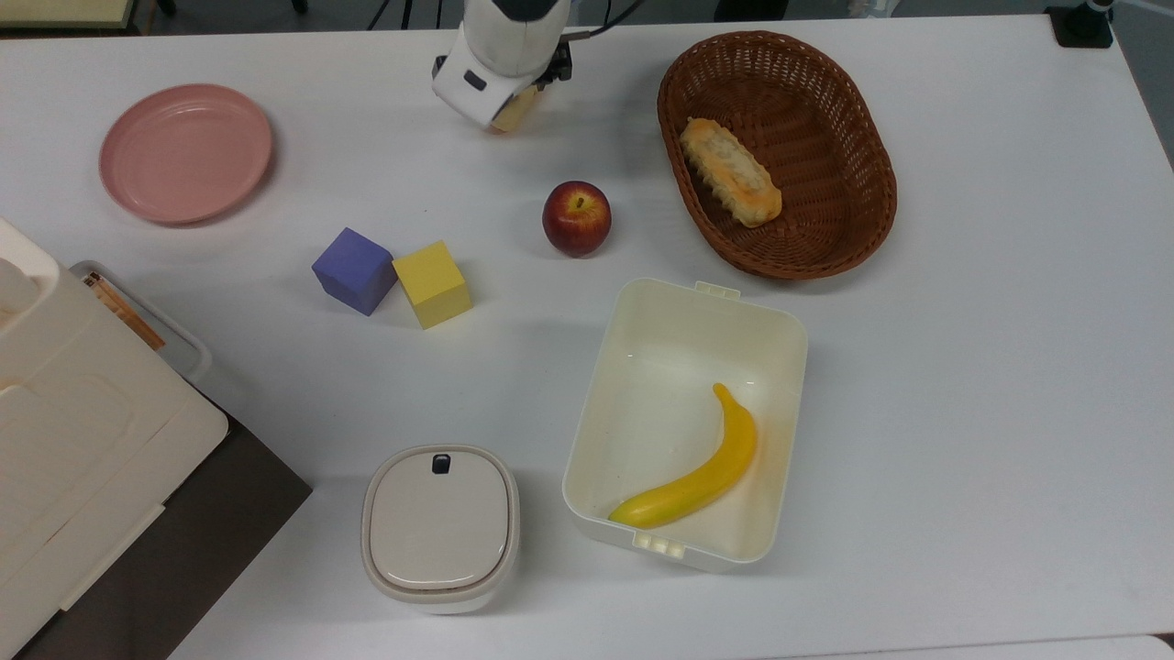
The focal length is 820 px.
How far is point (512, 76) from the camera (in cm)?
75.6
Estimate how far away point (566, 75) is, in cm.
91.3
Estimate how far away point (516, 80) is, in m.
0.76
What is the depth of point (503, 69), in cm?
74.3
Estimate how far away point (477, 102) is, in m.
0.76
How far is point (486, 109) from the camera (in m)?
0.77
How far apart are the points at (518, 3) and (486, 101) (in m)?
0.15
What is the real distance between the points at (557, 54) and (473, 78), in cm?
14.7
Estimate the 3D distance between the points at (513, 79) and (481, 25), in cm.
9.4
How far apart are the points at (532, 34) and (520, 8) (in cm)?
3.0
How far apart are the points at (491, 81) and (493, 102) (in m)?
0.02
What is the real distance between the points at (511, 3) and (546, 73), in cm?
29.9
